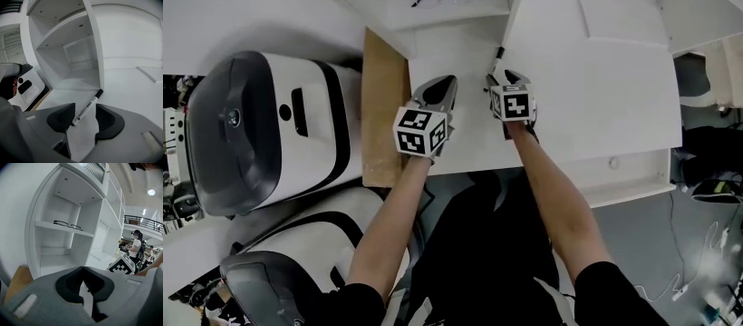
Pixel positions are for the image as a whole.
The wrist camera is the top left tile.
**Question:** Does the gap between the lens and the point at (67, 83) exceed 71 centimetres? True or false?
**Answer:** false

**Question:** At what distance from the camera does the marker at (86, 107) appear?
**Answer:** 12.8 centimetres

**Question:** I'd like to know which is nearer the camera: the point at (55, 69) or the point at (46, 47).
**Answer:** the point at (46, 47)

